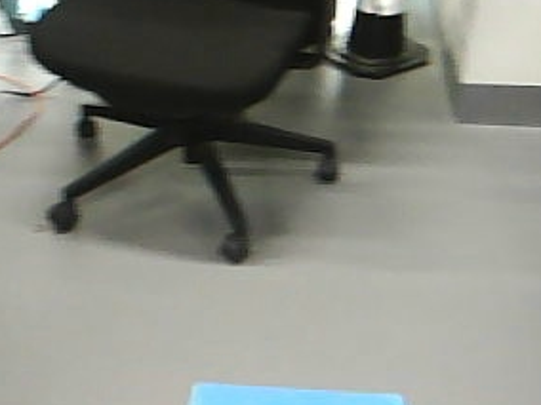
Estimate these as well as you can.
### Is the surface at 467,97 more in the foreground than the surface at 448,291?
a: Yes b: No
b

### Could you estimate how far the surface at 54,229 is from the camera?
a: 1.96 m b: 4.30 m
a

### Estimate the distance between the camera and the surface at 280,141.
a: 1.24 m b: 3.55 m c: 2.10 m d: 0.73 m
c

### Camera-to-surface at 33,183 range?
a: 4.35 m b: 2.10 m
b

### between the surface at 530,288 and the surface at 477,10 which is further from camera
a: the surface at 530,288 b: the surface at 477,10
b

